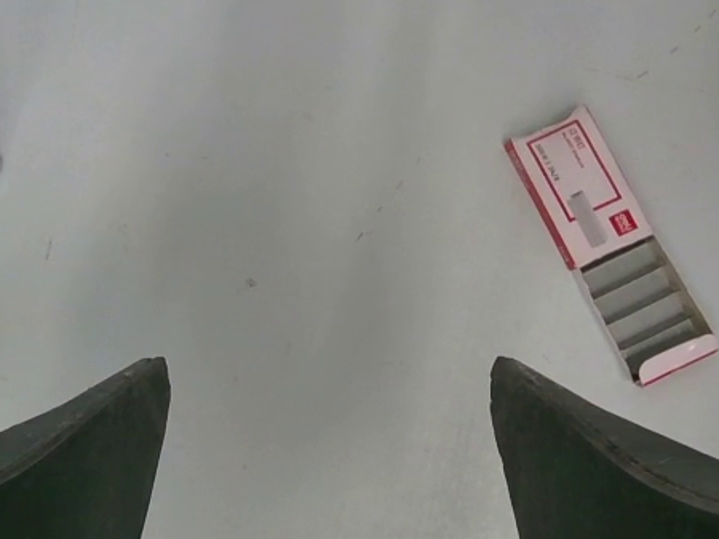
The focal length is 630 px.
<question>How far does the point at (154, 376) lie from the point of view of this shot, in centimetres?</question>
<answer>Approx. 13.7 cm</answer>
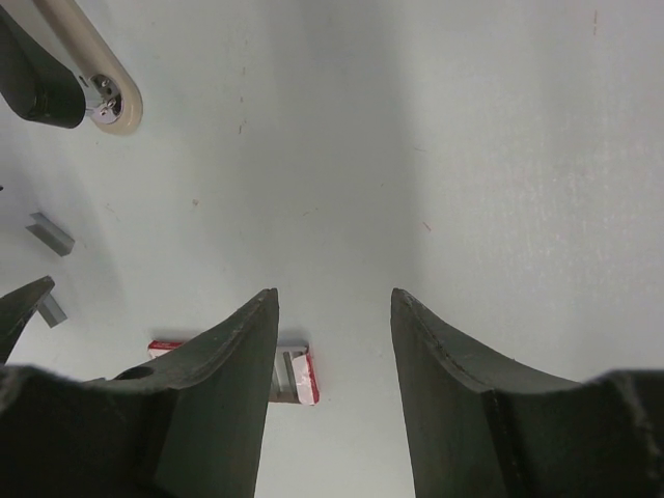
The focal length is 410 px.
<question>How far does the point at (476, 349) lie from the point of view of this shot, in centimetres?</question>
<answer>Approx. 8.9 cm</answer>
